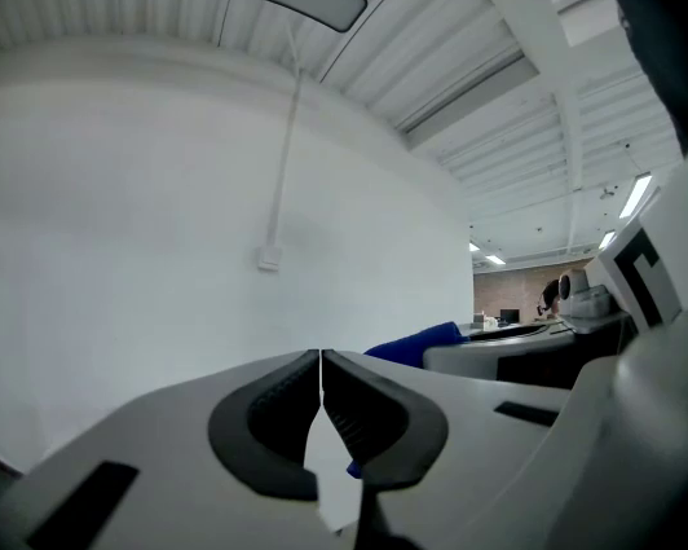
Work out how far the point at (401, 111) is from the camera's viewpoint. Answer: 112.6 centimetres.
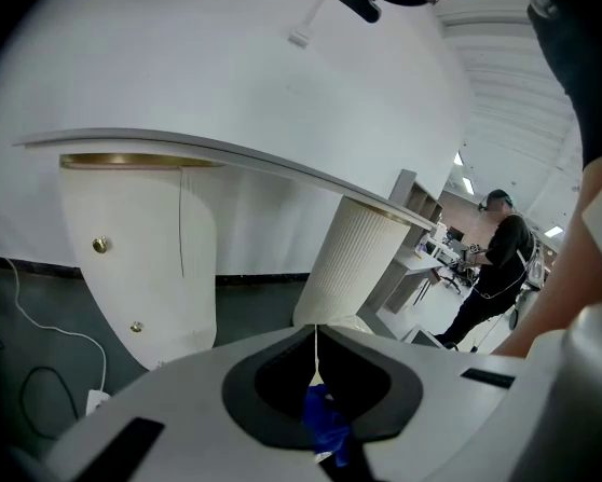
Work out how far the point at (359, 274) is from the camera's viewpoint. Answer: 55.0 centimetres.
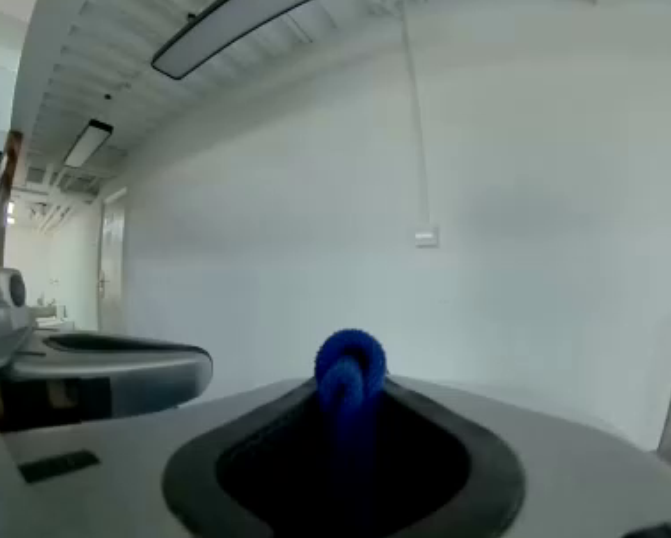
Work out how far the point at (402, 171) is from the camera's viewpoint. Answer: 101.1 centimetres.
